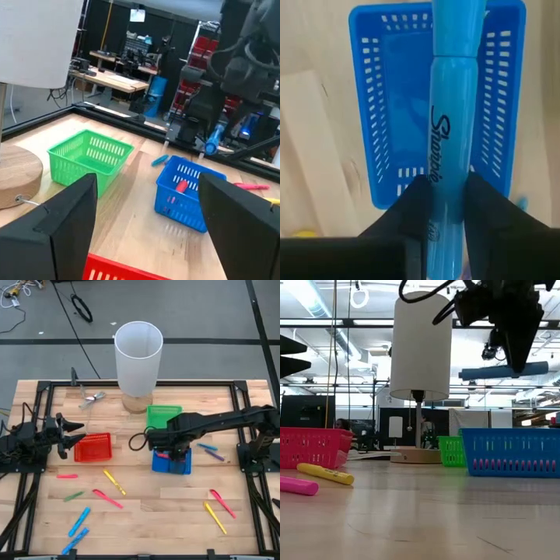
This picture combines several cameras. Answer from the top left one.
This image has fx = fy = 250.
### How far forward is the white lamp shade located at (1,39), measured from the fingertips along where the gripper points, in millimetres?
185

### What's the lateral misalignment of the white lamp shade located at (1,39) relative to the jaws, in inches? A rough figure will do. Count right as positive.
-6

